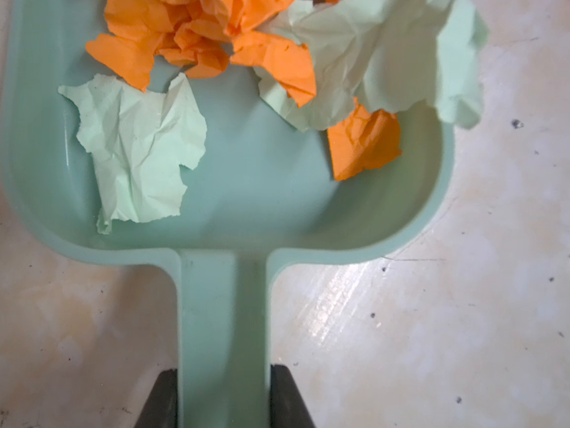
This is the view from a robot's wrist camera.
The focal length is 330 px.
What's the camera depth reading for the spot at pixel [17, 139]? (Unit: centimeters)
8.8 cm
Give the depth of the spot at pixel [459, 346] relative to the camera. (Unit: centimeters)
15.3 cm
Which is at a greater distance from the camera, the spot at pixel [142, 68] or the spot at pixel [513, 236]?
The spot at pixel [513, 236]
From where this photo was taken, how far away is the spot at pixel [240, 420]? (Unit: centimeters)
7.4 cm
how far is it the spot at pixel [459, 346] to the spot at pixel [203, 189]
(Unit: centimeters)
11.9 cm
Between the spot at pixel [513, 236] and the spot at pixel [142, 68], how far is it? (Unit: centimeters)
15.9 cm
Judge whether the spot at pixel [203, 189] lies more than 6 cm away from the camera. Reply YES or NO.
YES
Between the spot at pixel [240, 420] and the spot at pixel [462, 170], how far is it? (Unit: centimeters)
12.4 cm
